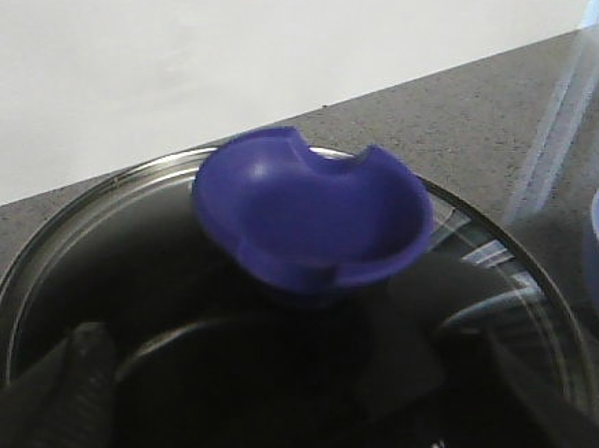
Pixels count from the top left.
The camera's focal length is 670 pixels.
Question: Who is nearer to the camera, the spot at (243, 128) or the spot at (431, 354)?
Answer: the spot at (431, 354)

Question: How far does the camera sit from the spot at (47, 295)? A rough figure will do.
Answer: 21 cm

Question: From where this photo was taken, how far away is the spot at (440, 80)? A rough figure will do.
Answer: 61 cm

